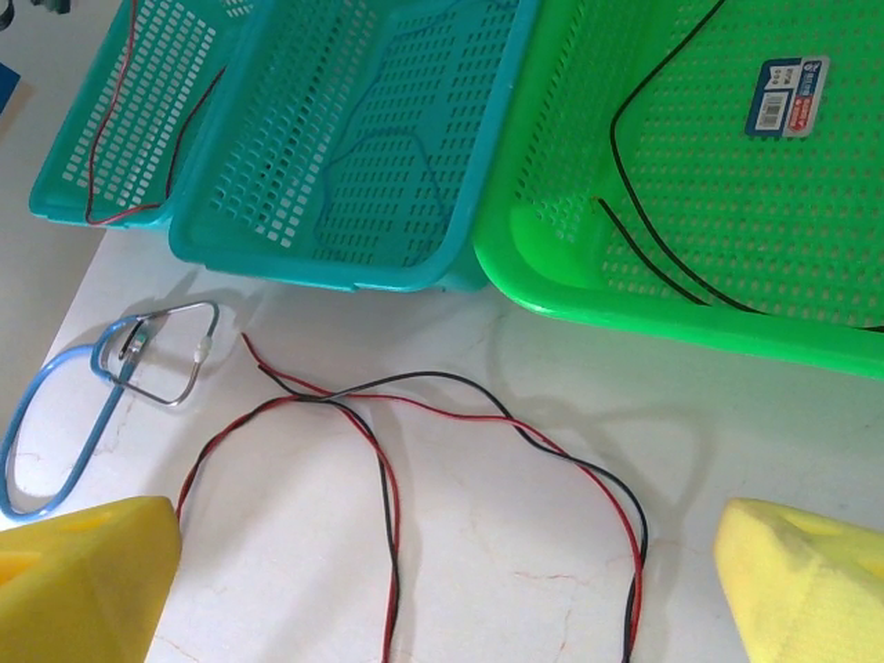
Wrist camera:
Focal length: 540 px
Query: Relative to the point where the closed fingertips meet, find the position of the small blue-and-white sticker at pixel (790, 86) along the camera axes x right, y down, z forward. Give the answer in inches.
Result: (8.3, -7.1, 9.0)
